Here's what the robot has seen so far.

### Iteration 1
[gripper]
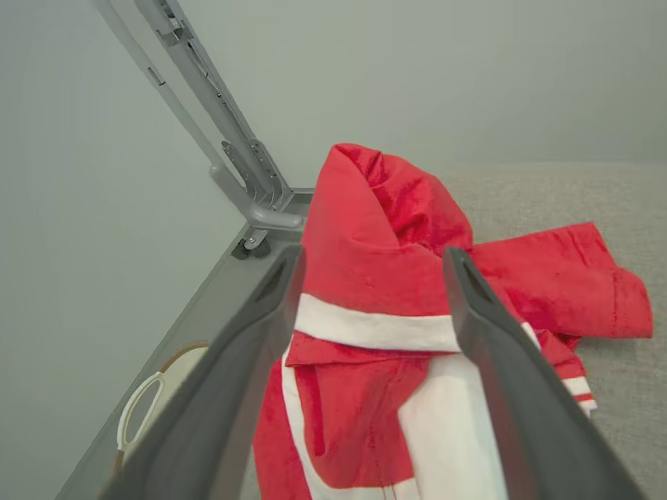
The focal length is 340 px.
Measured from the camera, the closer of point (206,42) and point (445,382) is point (445,382).
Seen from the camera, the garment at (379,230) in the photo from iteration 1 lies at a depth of 17 centimetres.

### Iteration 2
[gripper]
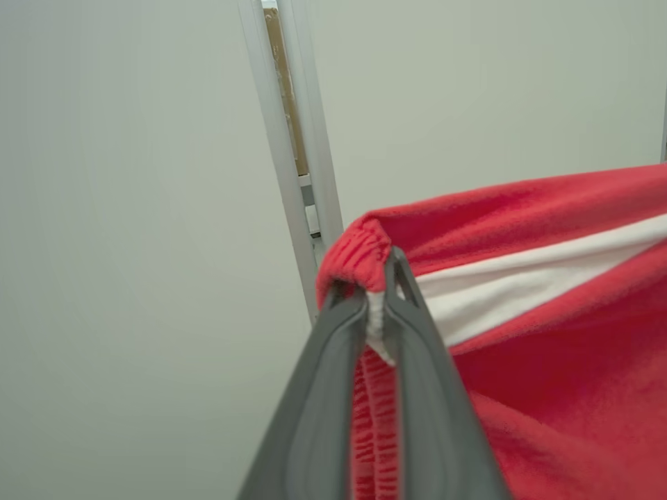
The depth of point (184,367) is 55 centimetres.
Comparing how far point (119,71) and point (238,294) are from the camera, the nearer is point (119,71).
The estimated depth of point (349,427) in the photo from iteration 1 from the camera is 16 centimetres.
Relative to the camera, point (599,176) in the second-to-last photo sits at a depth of 27 centimetres.
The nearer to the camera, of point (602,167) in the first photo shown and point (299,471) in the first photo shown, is point (299,471) in the first photo shown.
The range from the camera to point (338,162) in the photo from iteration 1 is 21 centimetres.
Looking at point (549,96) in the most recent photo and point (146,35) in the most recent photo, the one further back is point (549,96) in the most recent photo.
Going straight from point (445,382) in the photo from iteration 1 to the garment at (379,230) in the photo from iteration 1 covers 9 centimetres.
